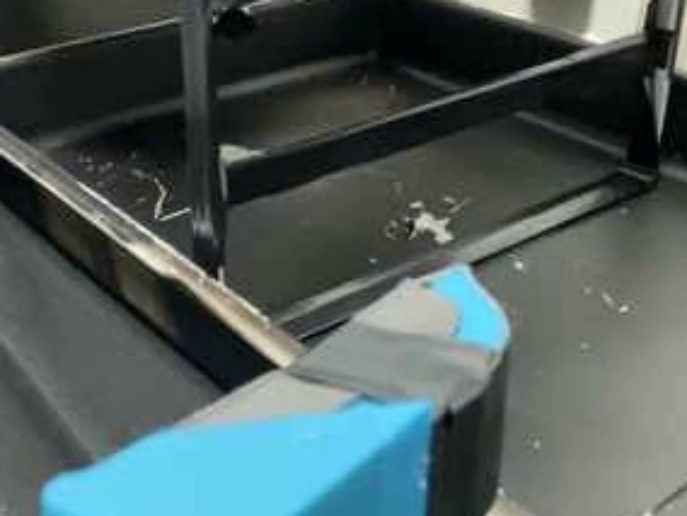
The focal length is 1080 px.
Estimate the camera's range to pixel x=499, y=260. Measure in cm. I'd say 43.5cm.
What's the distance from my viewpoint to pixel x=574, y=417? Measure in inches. It's roughly 13.8in from the lens.
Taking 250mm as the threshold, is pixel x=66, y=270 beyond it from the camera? yes
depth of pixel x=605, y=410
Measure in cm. 35.5cm.
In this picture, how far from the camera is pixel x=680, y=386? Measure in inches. The camera is 14.5in from pixel x=680, y=386.
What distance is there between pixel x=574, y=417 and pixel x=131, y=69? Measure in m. About 0.310m apart.
